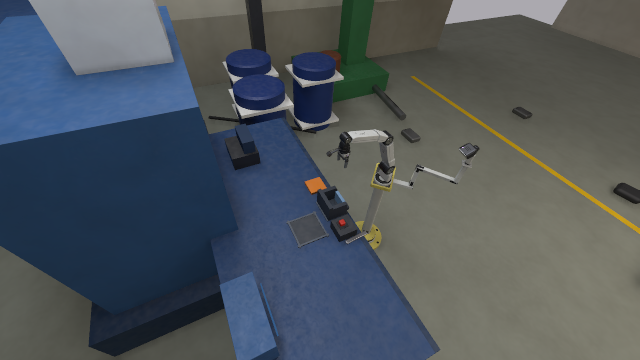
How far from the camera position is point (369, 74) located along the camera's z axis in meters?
4.79

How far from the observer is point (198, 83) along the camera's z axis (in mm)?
4860

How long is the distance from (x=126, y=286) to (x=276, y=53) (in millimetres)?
4592

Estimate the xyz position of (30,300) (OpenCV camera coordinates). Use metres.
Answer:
(-2.510, 1.045, 2.317)

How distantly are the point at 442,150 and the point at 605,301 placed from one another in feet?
7.62

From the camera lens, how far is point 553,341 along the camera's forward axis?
7.496 feet

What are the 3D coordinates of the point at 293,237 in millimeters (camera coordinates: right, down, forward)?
(-188, 407, 1893)

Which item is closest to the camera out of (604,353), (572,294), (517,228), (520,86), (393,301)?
(393,301)

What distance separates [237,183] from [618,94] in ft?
25.38

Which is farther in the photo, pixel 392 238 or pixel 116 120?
pixel 392 238

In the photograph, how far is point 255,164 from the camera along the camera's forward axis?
7.786 feet

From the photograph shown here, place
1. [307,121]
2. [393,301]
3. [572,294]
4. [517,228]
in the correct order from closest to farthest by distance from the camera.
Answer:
[393,301], [572,294], [517,228], [307,121]

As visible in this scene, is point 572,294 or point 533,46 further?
point 533,46

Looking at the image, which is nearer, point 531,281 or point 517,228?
point 531,281

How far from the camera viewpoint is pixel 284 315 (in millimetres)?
1542

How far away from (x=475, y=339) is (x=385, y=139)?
6.368 feet

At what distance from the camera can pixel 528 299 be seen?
252.0 cm

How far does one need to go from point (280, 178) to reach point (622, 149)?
5454 millimetres

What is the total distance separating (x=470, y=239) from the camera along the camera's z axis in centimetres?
294.2

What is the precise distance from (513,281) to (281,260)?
2.38m

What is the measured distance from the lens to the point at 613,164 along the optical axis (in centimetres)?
393.4

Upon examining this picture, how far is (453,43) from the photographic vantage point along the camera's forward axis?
276.39 inches

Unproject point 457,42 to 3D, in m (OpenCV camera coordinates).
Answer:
(3.645, -3.645, 7.084)
